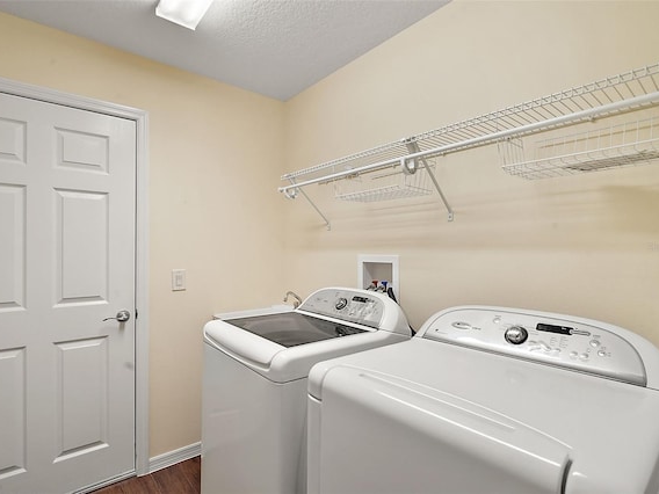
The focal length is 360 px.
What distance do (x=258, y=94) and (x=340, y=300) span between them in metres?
1.65

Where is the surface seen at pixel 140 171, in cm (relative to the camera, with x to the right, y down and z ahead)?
(-109, -44, 202)

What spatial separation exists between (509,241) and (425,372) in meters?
0.74

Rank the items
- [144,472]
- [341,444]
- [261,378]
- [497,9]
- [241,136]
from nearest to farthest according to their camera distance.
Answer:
[341,444], [261,378], [497,9], [144,472], [241,136]

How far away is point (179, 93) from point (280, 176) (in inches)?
33.9

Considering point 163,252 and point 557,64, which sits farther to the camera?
point 163,252

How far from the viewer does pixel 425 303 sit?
171 cm

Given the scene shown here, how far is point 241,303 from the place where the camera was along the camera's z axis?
243 centimetres

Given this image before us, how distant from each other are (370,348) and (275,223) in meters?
1.50

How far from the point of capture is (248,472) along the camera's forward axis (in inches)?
49.9

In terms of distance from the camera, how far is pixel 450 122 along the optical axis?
63.3 inches

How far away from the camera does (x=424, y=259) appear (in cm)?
171

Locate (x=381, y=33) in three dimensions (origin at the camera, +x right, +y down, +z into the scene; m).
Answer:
(0.26, -1.10, 1.84)

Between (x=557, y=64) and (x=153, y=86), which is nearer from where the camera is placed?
(x=557, y=64)

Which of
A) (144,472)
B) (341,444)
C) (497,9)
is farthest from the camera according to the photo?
(144,472)

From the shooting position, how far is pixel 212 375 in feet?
5.01

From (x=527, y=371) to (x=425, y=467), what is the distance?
17.7 inches

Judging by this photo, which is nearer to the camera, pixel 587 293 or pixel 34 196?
pixel 587 293

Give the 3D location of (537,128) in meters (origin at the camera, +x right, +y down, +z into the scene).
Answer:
(0.57, -0.33, 1.00)

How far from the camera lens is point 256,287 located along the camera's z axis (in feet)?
8.23

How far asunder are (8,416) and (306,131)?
227 centimetres

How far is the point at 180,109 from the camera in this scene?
217 cm

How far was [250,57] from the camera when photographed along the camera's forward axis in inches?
80.6
